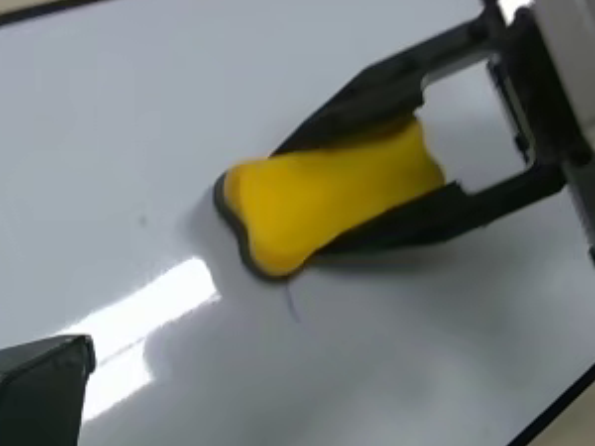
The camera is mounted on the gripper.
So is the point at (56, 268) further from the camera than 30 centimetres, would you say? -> Nope
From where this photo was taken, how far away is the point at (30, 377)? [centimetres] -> 7.9 centimetres
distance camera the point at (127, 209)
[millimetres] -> 223 millimetres
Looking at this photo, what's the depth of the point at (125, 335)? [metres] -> 0.207 metres
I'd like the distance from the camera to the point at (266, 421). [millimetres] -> 215 millimetres
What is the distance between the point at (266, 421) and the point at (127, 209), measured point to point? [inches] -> 2.8 inches
